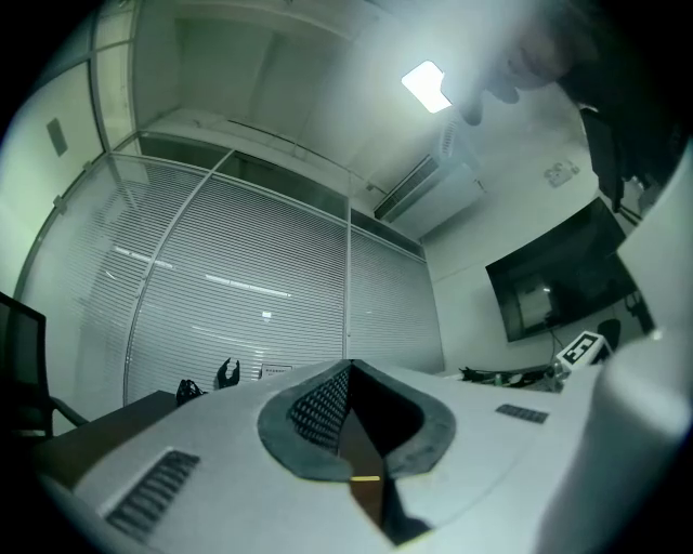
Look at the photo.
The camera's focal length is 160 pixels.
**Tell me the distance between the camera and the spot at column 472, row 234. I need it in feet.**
around 5.7 ft

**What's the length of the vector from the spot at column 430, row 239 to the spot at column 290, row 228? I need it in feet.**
around 6.5 ft

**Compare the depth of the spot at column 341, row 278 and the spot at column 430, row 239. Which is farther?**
the spot at column 430, row 239

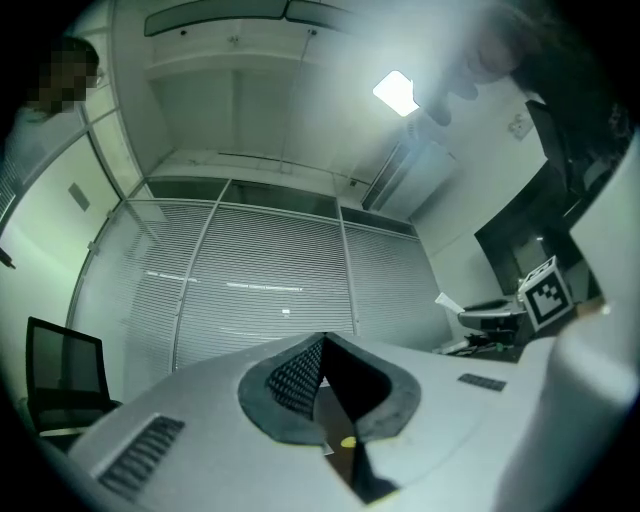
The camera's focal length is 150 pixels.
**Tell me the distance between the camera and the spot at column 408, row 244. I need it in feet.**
around 6.2 ft

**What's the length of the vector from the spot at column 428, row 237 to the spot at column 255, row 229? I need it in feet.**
around 7.3 ft

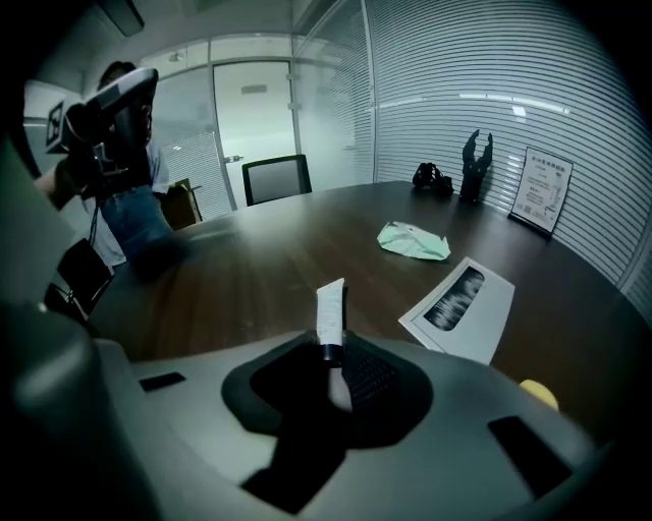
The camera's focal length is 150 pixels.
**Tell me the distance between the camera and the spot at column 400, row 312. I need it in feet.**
around 0.4 ft

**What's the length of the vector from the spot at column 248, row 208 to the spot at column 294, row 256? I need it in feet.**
around 1.1 ft

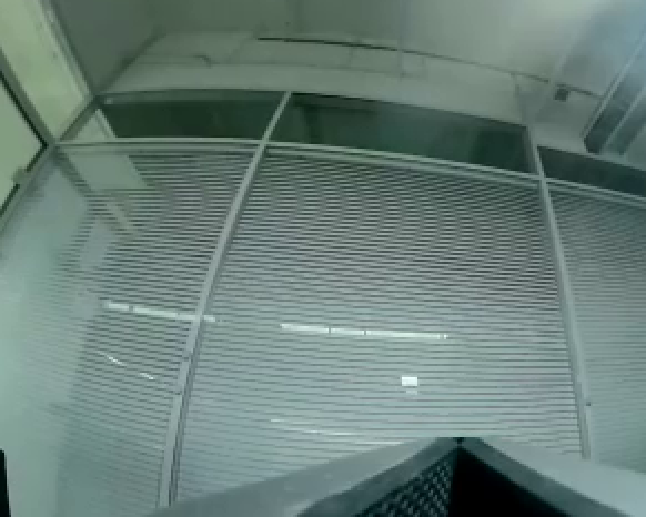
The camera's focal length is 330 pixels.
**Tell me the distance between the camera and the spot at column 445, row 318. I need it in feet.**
around 3.5 ft

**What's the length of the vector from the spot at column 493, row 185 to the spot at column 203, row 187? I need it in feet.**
around 4.2 ft

